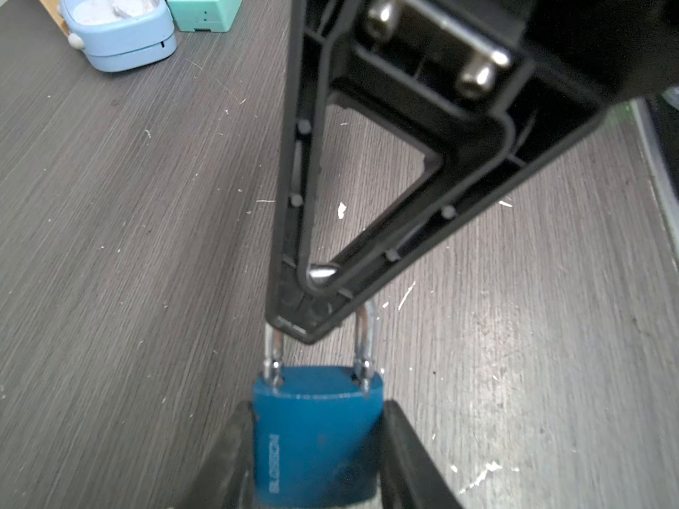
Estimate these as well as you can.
i need the depth for the blue padlock @ x=316, y=440
Answer: 3 in.
what depth is the point at x=666, y=218 at
Answer: 9 in.
In this picture, how far from the camera is the point at x=206, y=303?
Answer: 8 in.
